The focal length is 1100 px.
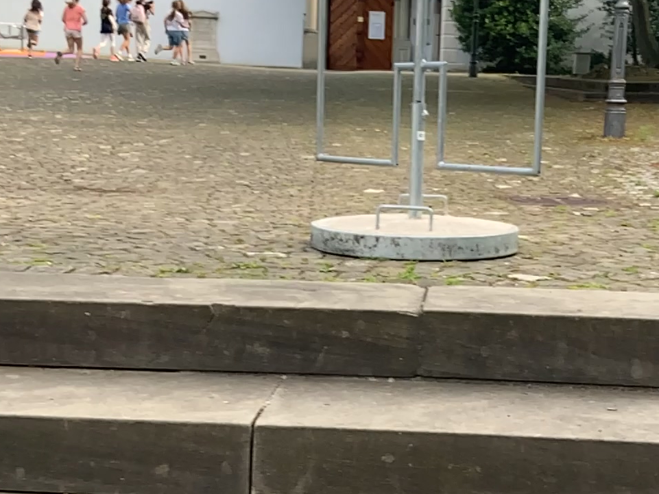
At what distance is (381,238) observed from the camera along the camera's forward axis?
9.71 ft

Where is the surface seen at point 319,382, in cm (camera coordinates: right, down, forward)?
(-2, 26, 212)

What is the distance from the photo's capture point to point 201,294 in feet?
7.93

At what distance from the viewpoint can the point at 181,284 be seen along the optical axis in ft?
8.18

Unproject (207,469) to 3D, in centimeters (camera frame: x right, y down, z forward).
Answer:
(-21, 39, 196)

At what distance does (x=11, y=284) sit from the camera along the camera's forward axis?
8.17ft

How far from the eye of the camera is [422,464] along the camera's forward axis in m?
1.93

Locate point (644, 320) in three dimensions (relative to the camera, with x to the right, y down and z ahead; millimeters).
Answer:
(669, 157, 2305)

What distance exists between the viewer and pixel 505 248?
2.89 meters

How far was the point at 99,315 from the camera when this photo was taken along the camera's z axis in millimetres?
2372

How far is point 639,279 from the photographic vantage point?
263cm

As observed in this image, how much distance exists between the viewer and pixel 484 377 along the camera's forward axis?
2120 mm
